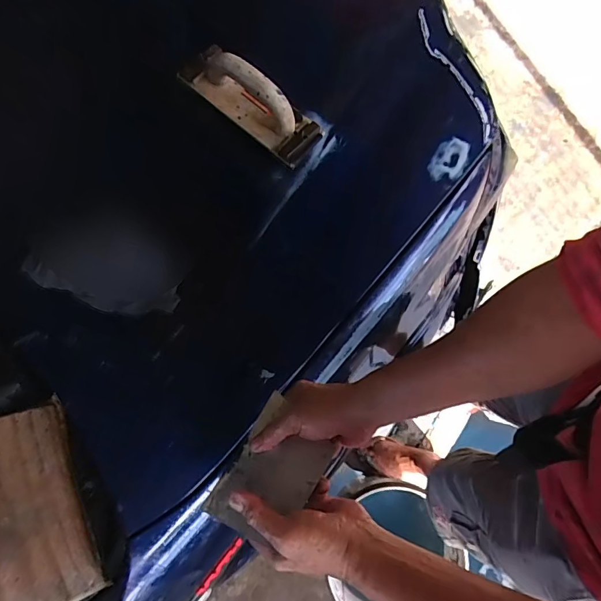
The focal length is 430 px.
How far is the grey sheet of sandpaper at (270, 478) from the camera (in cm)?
45.6
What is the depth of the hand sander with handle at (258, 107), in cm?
62.6
